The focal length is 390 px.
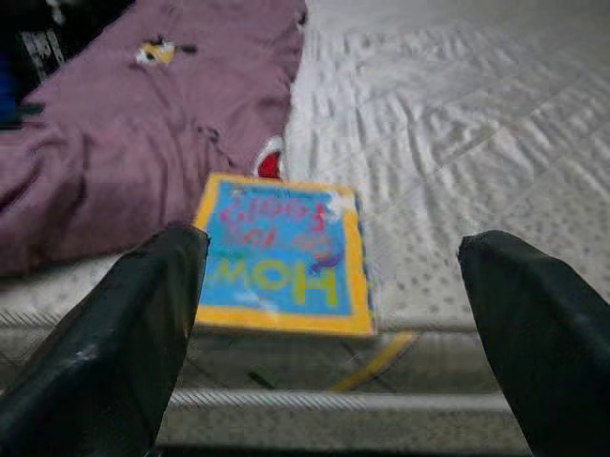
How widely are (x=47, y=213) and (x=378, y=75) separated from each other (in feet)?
1.907

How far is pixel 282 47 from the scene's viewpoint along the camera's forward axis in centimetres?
75.6

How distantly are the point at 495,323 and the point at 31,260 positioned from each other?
1.173ft

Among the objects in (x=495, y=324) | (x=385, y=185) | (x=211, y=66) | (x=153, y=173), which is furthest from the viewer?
(x=211, y=66)

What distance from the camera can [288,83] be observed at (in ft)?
2.041

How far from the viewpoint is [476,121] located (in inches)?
22.81

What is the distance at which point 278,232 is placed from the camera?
0.363 meters

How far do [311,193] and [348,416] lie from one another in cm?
21.6

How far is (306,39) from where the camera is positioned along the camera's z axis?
2.784 ft

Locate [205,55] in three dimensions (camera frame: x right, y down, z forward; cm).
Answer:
(-17.9, -30.0, 68.8)

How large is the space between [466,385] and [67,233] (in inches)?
14.12

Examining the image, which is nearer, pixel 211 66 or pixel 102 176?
pixel 102 176

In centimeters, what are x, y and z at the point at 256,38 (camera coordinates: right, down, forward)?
(-9.8, -37.1, 77.1)

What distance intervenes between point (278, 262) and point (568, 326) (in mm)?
284

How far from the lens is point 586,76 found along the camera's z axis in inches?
28.53

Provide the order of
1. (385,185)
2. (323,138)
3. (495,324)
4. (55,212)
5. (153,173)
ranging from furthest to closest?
(323,138), (385,185), (153,173), (55,212), (495,324)

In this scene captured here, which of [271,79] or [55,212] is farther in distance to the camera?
[271,79]

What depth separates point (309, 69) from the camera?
717mm

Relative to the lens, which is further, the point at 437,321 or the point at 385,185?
the point at 385,185

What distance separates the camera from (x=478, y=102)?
62.8cm

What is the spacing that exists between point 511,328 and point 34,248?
1.162 feet

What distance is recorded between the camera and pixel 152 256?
71mm

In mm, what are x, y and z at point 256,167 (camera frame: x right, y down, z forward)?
(-55, -64, 436)
